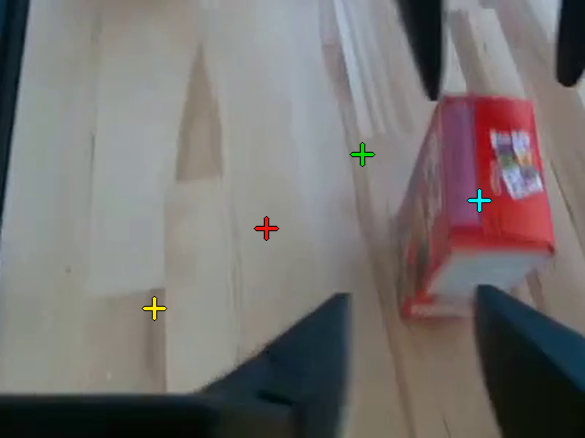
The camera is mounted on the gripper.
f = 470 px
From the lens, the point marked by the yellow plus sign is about 28.9 cm away.
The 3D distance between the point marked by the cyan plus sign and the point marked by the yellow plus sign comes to 20.0 cm.
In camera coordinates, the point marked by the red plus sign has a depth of 30.5 cm.
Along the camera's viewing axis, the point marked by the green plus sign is 32.3 cm out.
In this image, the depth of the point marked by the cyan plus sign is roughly 17.0 cm.
